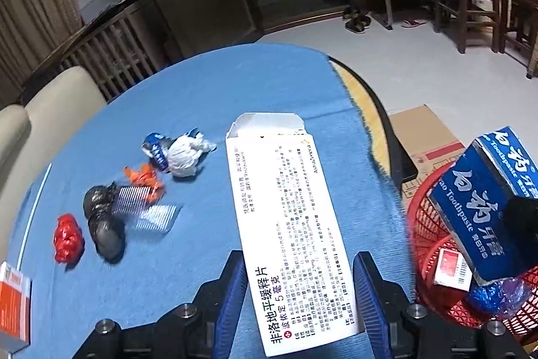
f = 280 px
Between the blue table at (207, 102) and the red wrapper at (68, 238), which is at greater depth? The blue table
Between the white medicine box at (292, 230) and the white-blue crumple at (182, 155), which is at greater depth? The white-blue crumple
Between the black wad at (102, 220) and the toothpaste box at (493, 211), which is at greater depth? The black wad
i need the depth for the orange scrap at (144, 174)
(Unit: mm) 349 mm
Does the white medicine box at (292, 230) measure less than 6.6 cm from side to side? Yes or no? Yes
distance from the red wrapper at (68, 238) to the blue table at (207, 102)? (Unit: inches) 13 in
